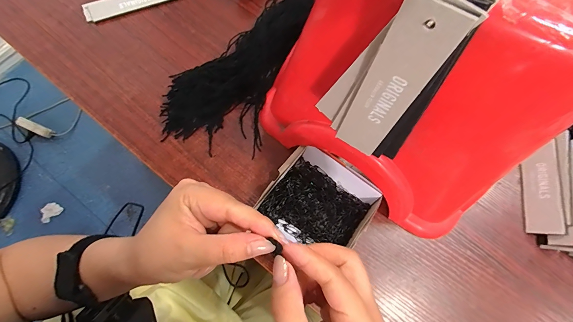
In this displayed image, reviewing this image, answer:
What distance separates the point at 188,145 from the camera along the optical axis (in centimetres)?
34.8

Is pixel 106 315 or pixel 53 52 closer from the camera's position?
pixel 106 315

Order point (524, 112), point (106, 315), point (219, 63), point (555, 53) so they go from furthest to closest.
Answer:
point (219, 63) > point (106, 315) > point (524, 112) > point (555, 53)

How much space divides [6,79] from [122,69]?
1.24m

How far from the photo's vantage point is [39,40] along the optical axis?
38.5cm

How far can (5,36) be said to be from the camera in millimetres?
390

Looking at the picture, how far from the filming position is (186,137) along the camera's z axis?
1.150ft

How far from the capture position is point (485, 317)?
0.997 feet

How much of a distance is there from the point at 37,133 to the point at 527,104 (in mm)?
1397

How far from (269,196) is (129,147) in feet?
0.58

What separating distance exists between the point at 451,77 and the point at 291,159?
0.18 m

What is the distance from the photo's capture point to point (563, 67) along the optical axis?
0.16 meters

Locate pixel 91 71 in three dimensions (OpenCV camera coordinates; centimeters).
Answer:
(-25.2, -11.5, 37.1)

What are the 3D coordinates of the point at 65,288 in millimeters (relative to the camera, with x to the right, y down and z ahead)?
(-176, 101, 228)

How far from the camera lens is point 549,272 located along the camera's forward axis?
12.96 inches

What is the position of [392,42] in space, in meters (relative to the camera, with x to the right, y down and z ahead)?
(0.055, -0.062, 0.158)

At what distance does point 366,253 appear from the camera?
1.040 ft

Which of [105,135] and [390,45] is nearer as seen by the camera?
[390,45]

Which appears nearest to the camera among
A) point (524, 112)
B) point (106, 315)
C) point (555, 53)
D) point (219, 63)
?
point (555, 53)

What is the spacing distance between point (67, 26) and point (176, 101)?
0.666 feet

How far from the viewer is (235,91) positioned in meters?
0.36

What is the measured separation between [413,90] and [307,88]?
0.12 metres

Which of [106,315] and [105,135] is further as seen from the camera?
[105,135]
